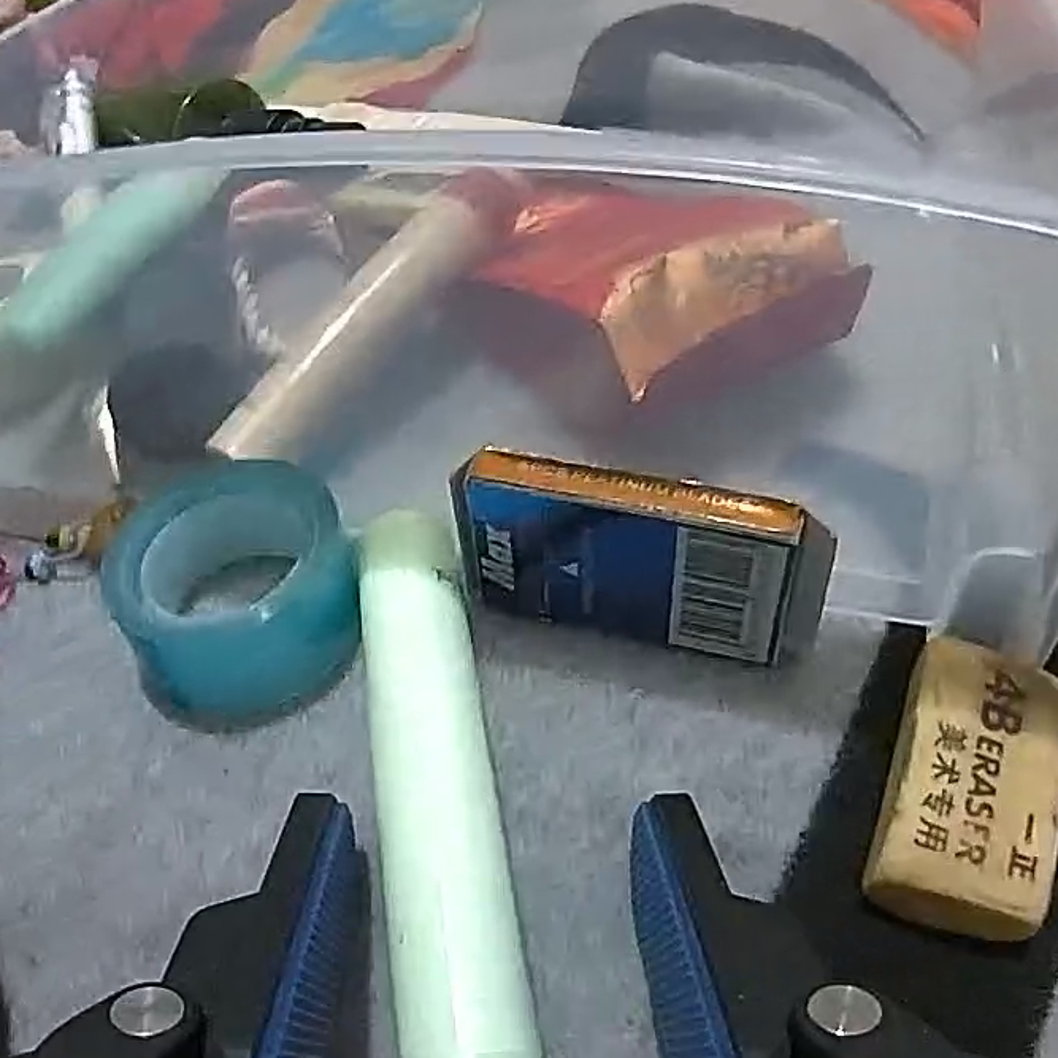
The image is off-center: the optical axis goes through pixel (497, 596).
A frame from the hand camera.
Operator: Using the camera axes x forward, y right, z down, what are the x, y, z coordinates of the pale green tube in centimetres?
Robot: (11.1, -0.3, 3.5)
